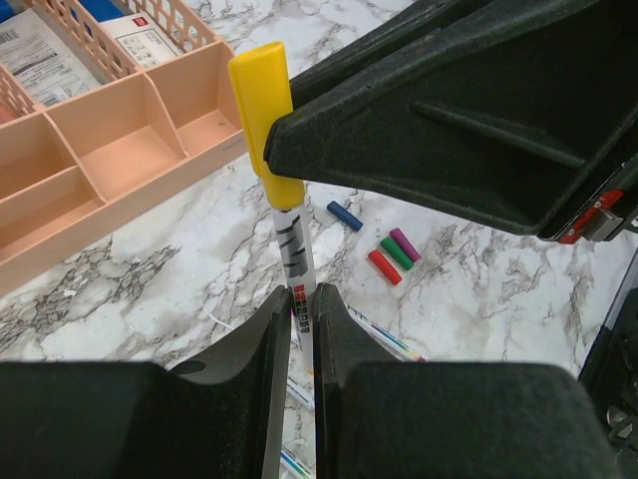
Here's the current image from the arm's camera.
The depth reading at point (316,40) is 526 mm.
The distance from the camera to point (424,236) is 440 mm.
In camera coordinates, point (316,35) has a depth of 530 mm.
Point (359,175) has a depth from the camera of 102 mm.
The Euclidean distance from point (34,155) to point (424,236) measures 369 mm.
